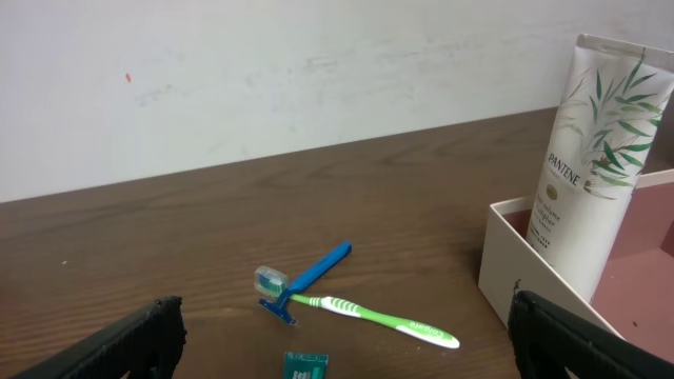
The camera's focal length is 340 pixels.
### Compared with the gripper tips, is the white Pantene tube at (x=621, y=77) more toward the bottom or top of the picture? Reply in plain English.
The white Pantene tube at (x=621, y=77) is nearer the top of the picture than the gripper tips.

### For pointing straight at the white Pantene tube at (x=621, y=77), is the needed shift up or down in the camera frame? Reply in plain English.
Shift up.

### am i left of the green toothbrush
No.

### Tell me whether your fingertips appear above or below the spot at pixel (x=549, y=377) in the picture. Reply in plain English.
In the picture, the fingertips are above the spot at pixel (x=549, y=377).

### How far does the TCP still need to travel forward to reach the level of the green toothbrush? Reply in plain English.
That'd be 179 mm.

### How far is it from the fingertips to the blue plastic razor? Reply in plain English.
approx 250 mm

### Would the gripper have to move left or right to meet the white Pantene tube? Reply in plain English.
right

